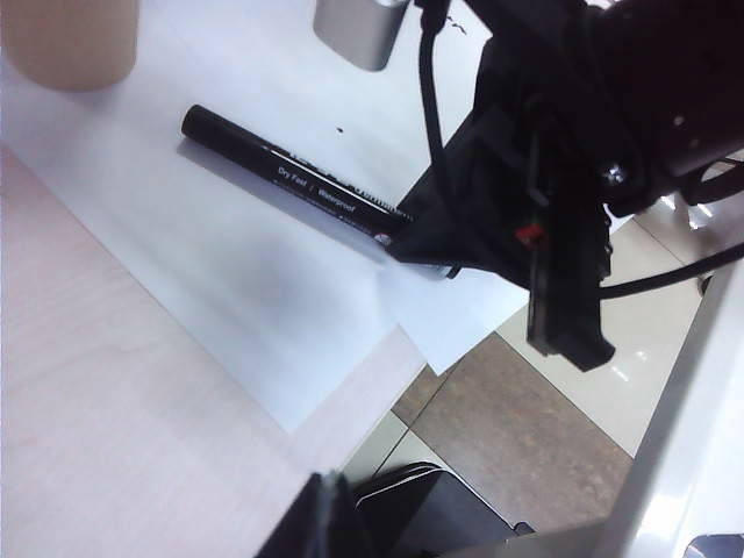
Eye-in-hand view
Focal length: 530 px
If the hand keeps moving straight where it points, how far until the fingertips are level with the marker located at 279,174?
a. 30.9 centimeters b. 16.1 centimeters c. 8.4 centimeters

b.

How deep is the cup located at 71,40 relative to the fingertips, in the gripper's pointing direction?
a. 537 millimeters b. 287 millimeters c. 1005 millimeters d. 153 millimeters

d.

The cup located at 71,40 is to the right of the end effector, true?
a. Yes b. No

b.

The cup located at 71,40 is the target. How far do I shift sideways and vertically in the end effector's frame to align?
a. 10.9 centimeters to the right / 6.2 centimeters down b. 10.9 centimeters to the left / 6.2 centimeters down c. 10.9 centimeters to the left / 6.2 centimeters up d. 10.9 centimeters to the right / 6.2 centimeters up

c.

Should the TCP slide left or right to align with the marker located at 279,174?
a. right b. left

b.

